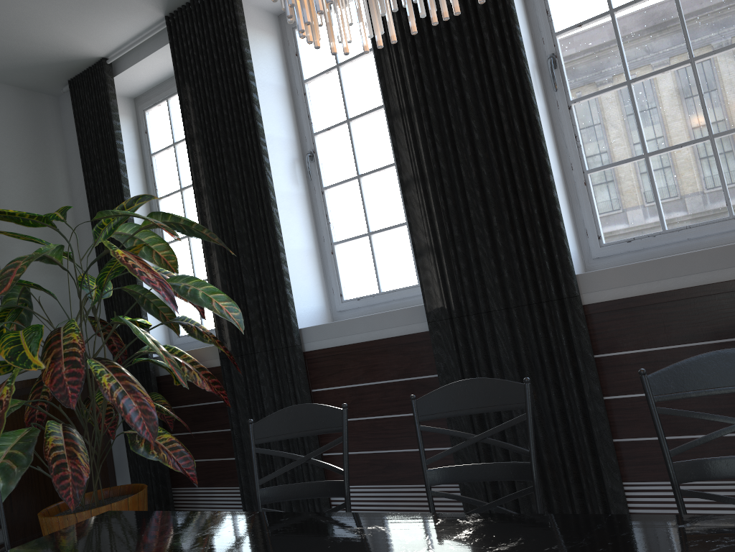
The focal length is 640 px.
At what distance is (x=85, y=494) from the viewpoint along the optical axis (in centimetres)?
361

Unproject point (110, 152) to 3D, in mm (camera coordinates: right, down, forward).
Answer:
(-1787, -678, 4416)

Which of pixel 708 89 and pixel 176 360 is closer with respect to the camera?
pixel 708 89

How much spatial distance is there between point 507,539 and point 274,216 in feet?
8.31

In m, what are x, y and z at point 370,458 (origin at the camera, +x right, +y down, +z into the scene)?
(0.01, 1.08, 3.30)

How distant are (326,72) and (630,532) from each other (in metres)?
3.20

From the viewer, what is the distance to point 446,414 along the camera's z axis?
194 cm

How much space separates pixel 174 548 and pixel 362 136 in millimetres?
2585

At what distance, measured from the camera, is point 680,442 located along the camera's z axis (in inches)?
97.5

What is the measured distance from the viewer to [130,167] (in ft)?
15.6

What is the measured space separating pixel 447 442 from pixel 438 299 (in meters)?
0.69

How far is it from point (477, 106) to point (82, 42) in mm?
2781

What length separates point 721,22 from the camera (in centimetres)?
269

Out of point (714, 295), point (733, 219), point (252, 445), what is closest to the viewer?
point (252, 445)

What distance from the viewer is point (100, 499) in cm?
362

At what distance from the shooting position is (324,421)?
2018 millimetres

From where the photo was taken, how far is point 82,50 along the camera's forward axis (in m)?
4.27

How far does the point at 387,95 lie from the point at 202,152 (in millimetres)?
1340

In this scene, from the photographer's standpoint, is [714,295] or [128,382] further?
[128,382]

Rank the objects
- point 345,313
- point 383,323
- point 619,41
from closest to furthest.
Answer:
point 619,41
point 383,323
point 345,313

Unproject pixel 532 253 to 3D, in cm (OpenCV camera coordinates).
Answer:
(71, 1, 271)

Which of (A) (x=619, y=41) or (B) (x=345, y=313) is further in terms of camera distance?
(B) (x=345, y=313)

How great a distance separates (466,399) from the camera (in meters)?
1.91
